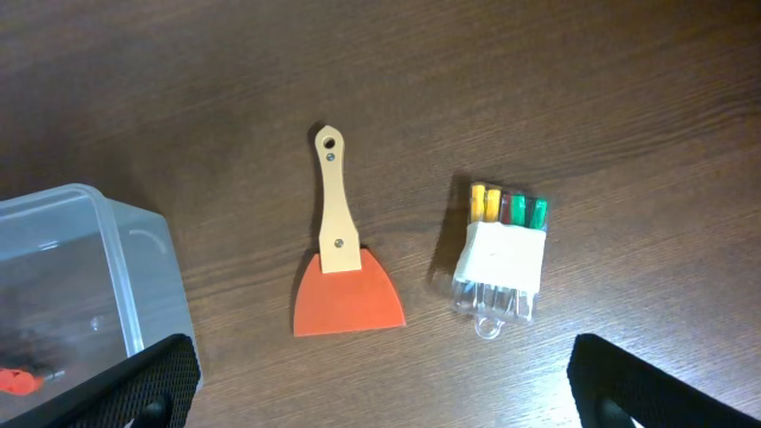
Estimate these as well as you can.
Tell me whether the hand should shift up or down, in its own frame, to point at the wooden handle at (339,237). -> Down.
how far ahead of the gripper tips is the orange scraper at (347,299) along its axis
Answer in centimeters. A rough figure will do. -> Around 20 cm.
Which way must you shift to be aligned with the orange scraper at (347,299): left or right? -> Left.
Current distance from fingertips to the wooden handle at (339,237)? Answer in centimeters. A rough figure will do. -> Around 24 cm.
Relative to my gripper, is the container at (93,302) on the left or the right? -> Left.
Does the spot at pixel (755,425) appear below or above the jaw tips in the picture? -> Below.
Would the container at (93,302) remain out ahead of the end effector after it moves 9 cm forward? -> Yes.
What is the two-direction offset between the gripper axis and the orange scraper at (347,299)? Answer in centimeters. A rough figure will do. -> 3 cm to the left, then 14 cm down.
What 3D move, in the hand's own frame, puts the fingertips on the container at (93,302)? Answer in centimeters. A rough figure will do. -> 26 cm to the left, then 15 cm down, then 21 cm forward.
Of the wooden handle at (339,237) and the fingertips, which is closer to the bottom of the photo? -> The fingertips.
